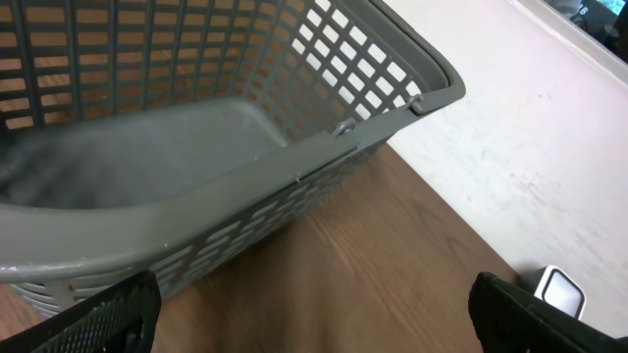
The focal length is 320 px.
> Tell me the horizontal and vertical moves to align the end effector with the grey basket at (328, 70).
Shift it 1.6 cm to the right and 1.2 cm up.
> Forward gap along the gripper's axis between gripper tips and the grey basket?
Estimated 38.4 cm.
